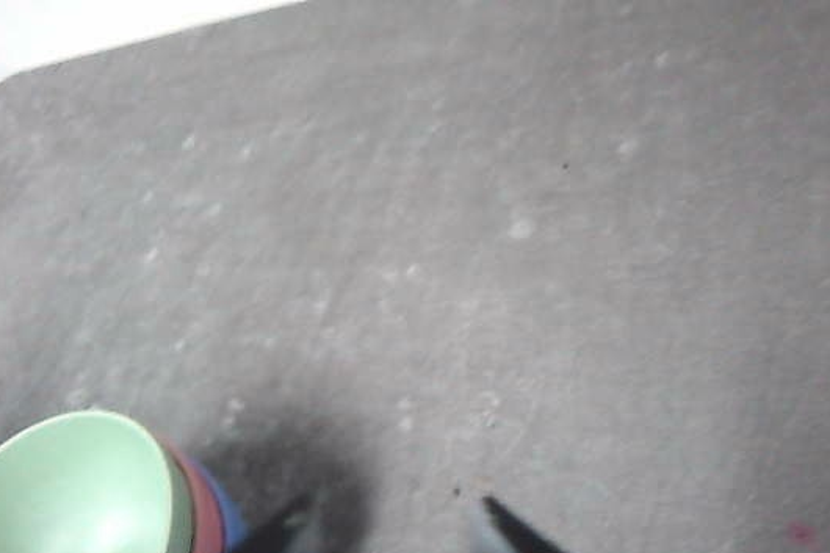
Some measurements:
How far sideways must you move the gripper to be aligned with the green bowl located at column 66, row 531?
left: 16.8 cm

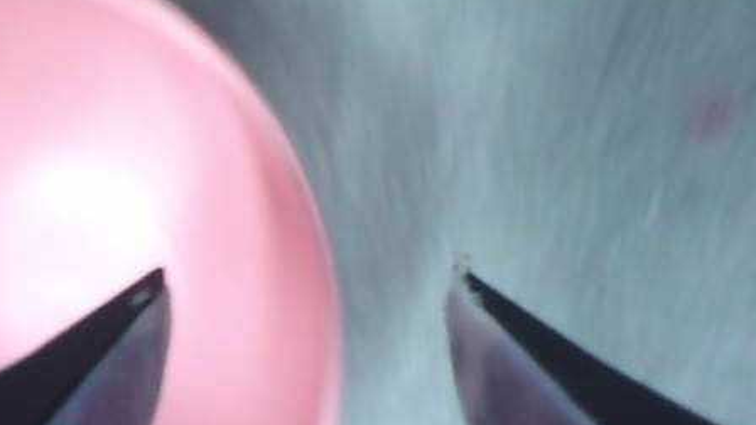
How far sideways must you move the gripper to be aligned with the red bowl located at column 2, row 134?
left: 7.6 cm

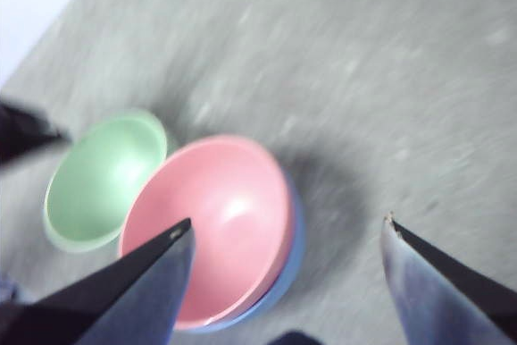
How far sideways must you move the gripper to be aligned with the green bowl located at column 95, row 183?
left: 22.2 cm

